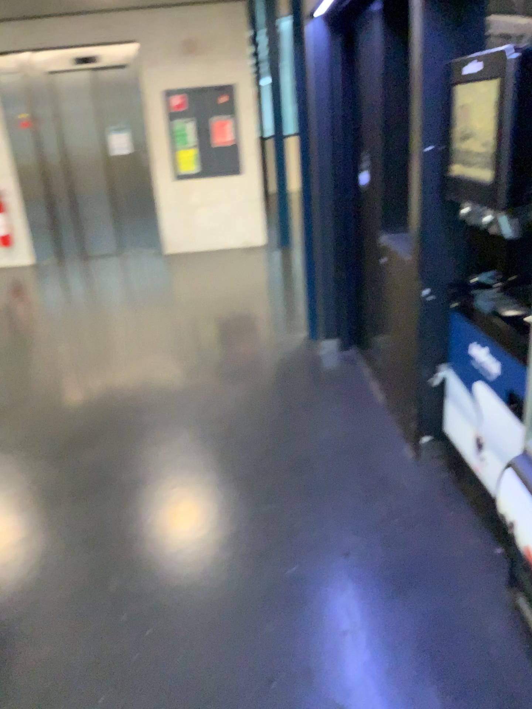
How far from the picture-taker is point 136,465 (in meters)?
2.69

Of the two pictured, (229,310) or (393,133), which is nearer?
(393,133)

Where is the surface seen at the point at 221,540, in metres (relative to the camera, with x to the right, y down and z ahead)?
(-0.16, 0.70, 2.16)

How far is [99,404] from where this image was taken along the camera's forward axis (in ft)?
10.9

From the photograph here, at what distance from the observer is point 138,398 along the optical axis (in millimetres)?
3373

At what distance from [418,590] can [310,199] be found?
7.30ft

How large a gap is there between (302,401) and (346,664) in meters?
1.68

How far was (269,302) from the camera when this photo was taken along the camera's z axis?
498 cm

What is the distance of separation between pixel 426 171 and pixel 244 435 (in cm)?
147

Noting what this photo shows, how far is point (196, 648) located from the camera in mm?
1705

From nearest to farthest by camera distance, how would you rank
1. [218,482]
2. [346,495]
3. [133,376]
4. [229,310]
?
[346,495], [218,482], [133,376], [229,310]

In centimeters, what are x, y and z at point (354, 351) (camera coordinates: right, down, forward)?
(56, 3, 373)

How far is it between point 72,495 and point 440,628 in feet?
5.06

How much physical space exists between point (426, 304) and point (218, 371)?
1709mm

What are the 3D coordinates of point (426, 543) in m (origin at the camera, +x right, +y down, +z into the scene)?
(0.56, 0.68, 2.06)

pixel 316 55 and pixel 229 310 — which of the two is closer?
pixel 316 55

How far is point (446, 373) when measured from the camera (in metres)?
2.15

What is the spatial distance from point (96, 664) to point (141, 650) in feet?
0.41

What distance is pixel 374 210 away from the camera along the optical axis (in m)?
2.76

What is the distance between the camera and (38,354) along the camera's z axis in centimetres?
420

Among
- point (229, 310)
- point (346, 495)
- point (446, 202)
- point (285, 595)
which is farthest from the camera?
point (229, 310)

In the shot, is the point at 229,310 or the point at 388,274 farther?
the point at 229,310

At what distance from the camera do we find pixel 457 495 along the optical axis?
90.2 inches
